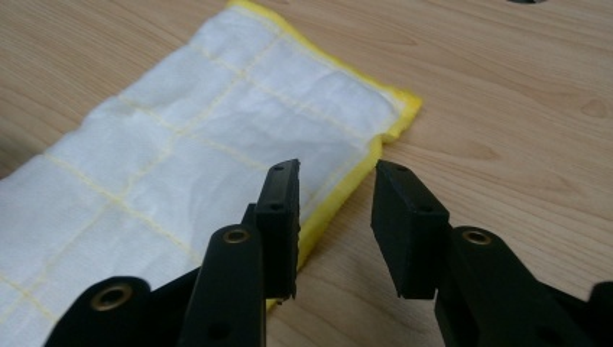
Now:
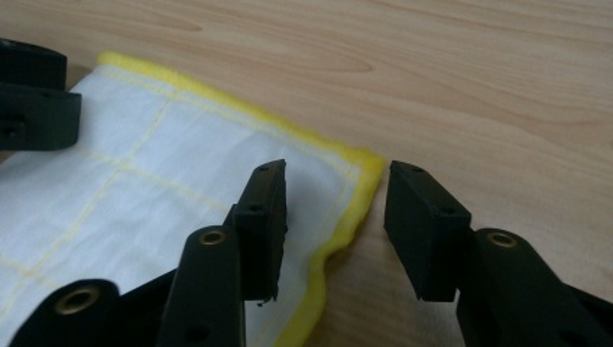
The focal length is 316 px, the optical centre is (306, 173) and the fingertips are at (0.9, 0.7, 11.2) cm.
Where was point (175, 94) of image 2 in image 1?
[281, 33]
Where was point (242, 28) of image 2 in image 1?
[320, 6]
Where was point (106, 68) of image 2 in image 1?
[234, 7]
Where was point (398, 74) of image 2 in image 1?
[434, 49]
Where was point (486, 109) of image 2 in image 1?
[496, 78]
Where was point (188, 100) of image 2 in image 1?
[290, 41]
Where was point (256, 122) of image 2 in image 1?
[335, 66]
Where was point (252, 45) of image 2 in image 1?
[327, 18]
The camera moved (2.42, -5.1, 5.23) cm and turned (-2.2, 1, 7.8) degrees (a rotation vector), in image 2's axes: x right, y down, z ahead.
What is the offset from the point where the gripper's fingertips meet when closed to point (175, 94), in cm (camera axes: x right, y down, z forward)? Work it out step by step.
Same point in image 1: (281, 33)
Lens distortion: small
Corrected for the turn = (281, 33) rotated by (2.2, -1, -7.8) degrees = (255, 23)
Disparity in x = 255 - 175 = 80 px
Pixels from centre = 255 - 306 = -51 px
Depth = (focal length * move right - pixels from centre * move ahead) / disparity = (316 * 2.42 - (-51) * 5.23) / 80 = (764.72 - (-266.73)) / 80 = 1031.45 / 80 = 12.9 cm
Right of the camera = (x - centre x) * depth / focal length = (175 - 306) * 12.9 / 316 = -5.3 cm
Down from the camera = (y - centre y) * depth / focal length = (94 - 173) * 12.9 / 316 = -3.2 cm
Offset = (right, down, depth) - fingertips = (-5.3, -3.2, 12.9) - (0.9, 0.7, 11.2) = (-6.2, -3.9, 1.7) cm
Between the fingers? no
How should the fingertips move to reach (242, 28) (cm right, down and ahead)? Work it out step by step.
Same point in image 1: (320, 6)
Lens distortion: small
Corrected for the turn = (320, 6) rotated by (2.2, -1, -7.8) degrees = (291, -10)
Disparity in x = 291 - 242 = 49 px
Pixels from centre = 291 - 306 = -15 px
Depth = (focal length * move right - pixels from centre * move ahead) / disparity = (316 * 2.42 - (-15) * 5.23) / 49 = (764.72 - (-78.45)) / 49 = 843.17 / 49 = 17.2 cm
Right of the camera = (x - centre x) * depth / focal length = (242 - 306) * 17.2 / 316 = -3.5 cm
Down from the camera = (y - centre y) * depth / focal length = (28 - 173) * 17.2 / 316 = -7.9 cm
Offset = (right, down, depth) - fingertips = (-3.5, -7.9, 17.2) - (0.9, 0.7, 11.2) = (-4.4, -8.6, 6.0) cm
Between the fingers? no
